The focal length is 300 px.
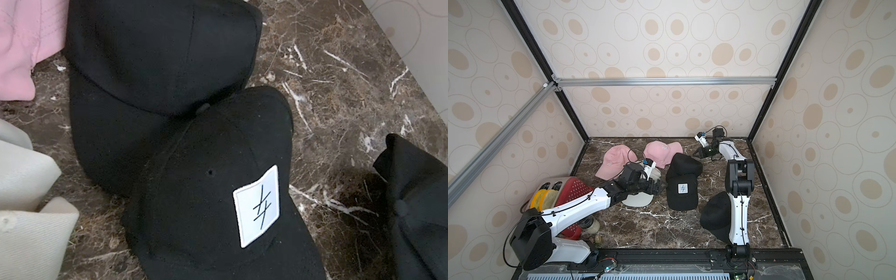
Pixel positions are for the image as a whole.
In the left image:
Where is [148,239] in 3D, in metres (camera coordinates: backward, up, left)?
(-0.223, -0.073, 0.059)

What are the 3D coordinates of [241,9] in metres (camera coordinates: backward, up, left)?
(-0.299, 0.114, -0.015)

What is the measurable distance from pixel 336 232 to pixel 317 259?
4.9 cm

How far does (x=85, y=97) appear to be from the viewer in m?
0.269

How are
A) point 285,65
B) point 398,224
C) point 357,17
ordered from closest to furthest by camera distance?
point 398,224 → point 285,65 → point 357,17

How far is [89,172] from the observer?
244 millimetres

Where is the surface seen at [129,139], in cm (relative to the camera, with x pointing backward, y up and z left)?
(-26.7, 0.0, 8.7)

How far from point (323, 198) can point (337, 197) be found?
24 mm

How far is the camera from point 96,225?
0.232 m

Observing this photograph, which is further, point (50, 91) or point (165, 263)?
point (50, 91)

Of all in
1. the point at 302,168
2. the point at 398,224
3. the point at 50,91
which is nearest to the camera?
the point at 50,91

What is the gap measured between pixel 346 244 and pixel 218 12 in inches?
10.53

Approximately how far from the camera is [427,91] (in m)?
0.616

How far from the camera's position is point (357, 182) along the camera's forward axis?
39.1 centimetres

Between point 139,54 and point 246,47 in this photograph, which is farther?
point 246,47

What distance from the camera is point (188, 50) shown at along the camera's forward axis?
0.275 meters

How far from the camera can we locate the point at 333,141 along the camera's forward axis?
40.0cm

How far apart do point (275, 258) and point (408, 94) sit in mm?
394

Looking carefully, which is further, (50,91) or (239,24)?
(239,24)

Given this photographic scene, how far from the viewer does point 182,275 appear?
0.779 feet

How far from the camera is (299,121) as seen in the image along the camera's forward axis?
0.389 metres

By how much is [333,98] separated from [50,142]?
1.179 ft

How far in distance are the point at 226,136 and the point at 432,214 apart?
223 millimetres
